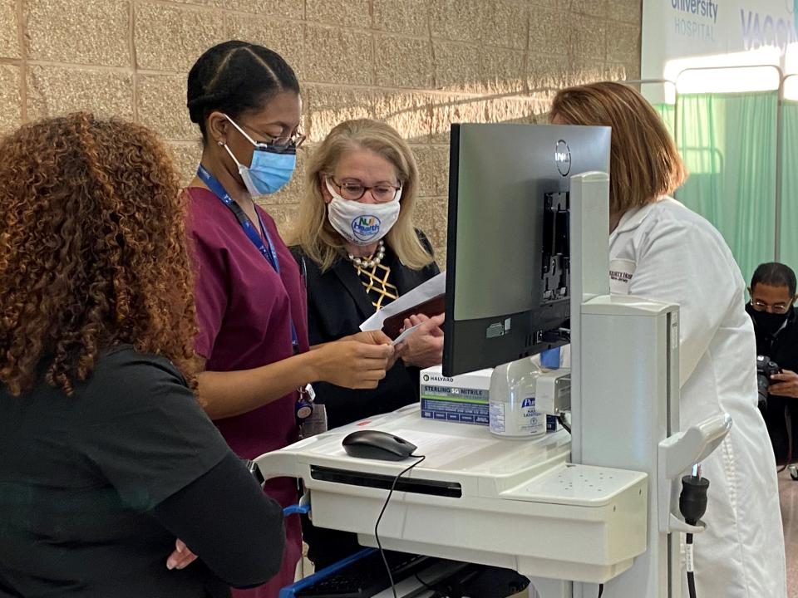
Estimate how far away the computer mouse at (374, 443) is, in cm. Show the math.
Edges: (342, 441), (416, 448)
Physical span: about 10.9 cm
Span in the image = sqrt((416 - 342)^2 + (448 - 441)^2) = 74 px
Focal length: about 980 px
Distance = focal length * physical span / span in the image = 980 * 10.9 / 74 = 144.4 cm
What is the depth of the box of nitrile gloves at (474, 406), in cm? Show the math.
Edges: (420, 406), (556, 419)
Physical span: about 23.5 cm
Span in the image = sqrt((556 - 420)^2 + (419 - 406)^2) = 137 px
Distance = focal length * physical span / span in the image = 980 * 23.5 / 137 = 168.1 cm
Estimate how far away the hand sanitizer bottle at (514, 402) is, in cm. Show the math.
Edges: (517, 360), (517, 437)
Physical span: about 12.2 cm
Span in the image = 437 - 360 = 77 px
Distance = focal length * physical span / span in the image = 980 * 12.2 / 77 = 155.3 cm
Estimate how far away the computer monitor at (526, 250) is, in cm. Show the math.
Edges: (520, 123), (514, 360)
Physical span: about 34.4 cm
Span in the image = sqrt((520 - 514)^2 + (360 - 123)^2) = 237 px
Distance = focal length * physical span / span in the image = 980 * 34.4 / 237 = 142.2 cm
